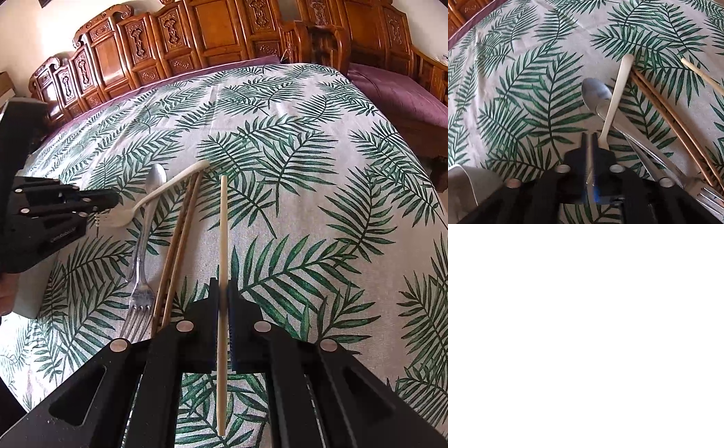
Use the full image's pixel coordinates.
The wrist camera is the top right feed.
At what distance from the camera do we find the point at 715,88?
0.142 meters

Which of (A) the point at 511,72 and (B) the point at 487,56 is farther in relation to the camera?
(B) the point at 487,56

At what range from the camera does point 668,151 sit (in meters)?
0.136

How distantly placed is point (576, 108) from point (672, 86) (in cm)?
11.0

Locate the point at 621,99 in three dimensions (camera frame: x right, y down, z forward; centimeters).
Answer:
(3.7, -1.4, 16.6)

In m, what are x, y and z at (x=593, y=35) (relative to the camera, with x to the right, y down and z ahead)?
(0.010, -0.110, 0.209)

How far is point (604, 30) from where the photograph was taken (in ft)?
0.683

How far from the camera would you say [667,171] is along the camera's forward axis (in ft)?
0.423

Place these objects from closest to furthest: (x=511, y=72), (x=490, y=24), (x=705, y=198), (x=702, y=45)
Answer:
(x=705, y=198) < (x=702, y=45) < (x=511, y=72) < (x=490, y=24)

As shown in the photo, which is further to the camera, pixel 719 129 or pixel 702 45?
pixel 702 45

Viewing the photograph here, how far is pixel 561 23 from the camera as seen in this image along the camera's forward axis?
0.769 ft

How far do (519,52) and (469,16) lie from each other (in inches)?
38.03

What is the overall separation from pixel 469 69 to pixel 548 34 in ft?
0.626

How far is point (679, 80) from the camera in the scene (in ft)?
0.517

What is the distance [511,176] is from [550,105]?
9.8 cm

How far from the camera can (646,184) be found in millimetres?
73

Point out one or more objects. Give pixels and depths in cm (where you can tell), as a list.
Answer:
- grey tray (452, 193)
- leaf-print cloth (537, 38): 23.4 cm
- metal spoon (595, 92): 17.3 cm
- white plastic fork (616, 98): 16.2 cm

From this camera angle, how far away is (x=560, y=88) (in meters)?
0.187
